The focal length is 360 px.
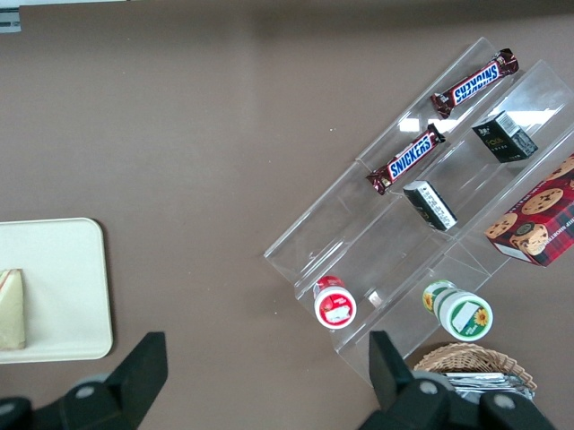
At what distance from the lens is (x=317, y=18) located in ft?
1.918

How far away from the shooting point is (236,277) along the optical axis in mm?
615

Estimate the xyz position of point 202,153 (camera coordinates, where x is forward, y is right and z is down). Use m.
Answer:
(0.598, -0.152, -0.099)

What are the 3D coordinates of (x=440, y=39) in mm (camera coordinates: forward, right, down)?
(594, 246, -287)

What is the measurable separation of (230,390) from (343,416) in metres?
0.207

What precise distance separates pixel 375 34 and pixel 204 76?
0.290 m

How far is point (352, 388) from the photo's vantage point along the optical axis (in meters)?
0.639

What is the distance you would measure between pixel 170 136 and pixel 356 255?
0.372 meters

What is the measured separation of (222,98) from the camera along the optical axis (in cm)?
59.2

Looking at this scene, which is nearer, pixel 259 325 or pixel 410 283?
pixel 410 283

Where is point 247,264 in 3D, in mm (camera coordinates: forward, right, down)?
(614, -77, 91)

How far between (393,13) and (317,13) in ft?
0.407

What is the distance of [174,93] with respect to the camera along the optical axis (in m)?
0.590

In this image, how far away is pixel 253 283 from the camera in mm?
616

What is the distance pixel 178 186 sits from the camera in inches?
23.67

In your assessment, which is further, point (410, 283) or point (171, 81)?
point (171, 81)

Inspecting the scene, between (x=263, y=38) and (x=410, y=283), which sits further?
(x=263, y=38)

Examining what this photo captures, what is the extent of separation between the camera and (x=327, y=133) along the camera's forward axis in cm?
60.2

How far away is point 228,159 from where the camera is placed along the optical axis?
600 millimetres

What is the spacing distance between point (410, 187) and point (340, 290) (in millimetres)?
169

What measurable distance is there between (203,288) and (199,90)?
0.336 m
